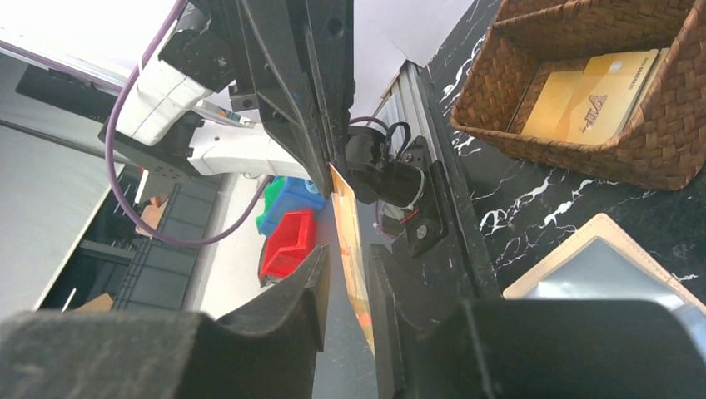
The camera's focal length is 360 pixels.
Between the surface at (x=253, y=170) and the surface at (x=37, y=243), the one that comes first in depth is the surface at (x=253, y=170).
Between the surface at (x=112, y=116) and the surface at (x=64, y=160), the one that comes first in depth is the surface at (x=112, y=116).
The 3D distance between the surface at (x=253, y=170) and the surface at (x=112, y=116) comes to 0.17 meters.
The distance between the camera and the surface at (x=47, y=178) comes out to 2.54 meters.
